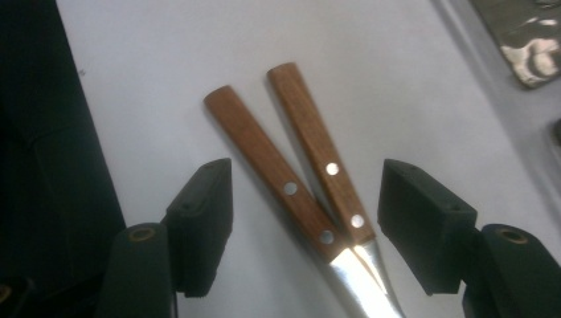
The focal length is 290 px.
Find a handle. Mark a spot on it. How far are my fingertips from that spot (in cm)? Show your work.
Where the fingertips would meet: pixel (302, 175), depth ≈ 11.2 cm
Handle: pixel (285, 77), depth ≈ 14.9 cm
Ahead = object depth - fingertip depth = 14.9 - 11.2 = 3.7 cm
Right of the fingertips ≈ -0.6 cm
Down from the fingertips ≈ -4.9 cm
Distance = √(ahead² + right² + down²) = √(3.7² + (-0.6)² + (-4.9)²) = 6.2 cm
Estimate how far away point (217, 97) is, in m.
0.143
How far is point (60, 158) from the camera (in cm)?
13.6
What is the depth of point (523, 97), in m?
0.177
